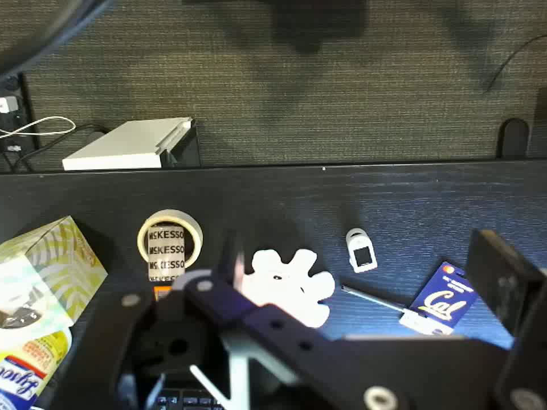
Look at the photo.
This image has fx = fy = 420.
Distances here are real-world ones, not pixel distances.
Measured point to point, point x=408, y=135 and point x=338, y=138 are 0.23 meters apart.
Point x=150, y=134 has a depth from the camera of 1.05 meters.
Point x=416, y=103 and point x=207, y=122 sit about 0.67 meters from each other.
The distance between the camera and point x=416, y=103 comes out to 1.31 meters.
Straight-line distance, point x=109, y=211 to point x=150, y=134: 0.45 meters.
The camera depth at point x=109, y=211 is 0.64 meters.
Point x=338, y=138 sits 1.36 meters from the camera.
